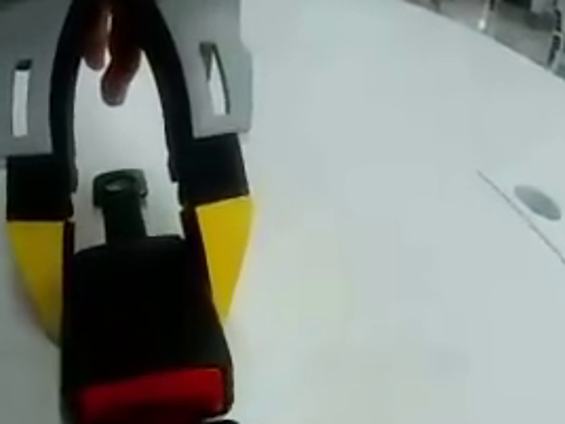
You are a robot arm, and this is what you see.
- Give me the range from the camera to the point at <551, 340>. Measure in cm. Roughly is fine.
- The point at <551, 340> sits about 19 cm away.
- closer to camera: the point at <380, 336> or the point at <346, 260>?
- The point at <380, 336> is in front.
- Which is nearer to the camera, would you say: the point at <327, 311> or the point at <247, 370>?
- I'd say the point at <247, 370>.
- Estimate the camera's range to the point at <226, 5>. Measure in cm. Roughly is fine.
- 15 cm or so.
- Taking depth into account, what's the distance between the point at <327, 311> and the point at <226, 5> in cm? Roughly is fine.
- They're about 12 cm apart.
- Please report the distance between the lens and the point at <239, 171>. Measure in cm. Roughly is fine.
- Looks like 16 cm.
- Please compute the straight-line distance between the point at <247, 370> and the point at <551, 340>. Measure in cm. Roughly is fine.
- Just about 15 cm.
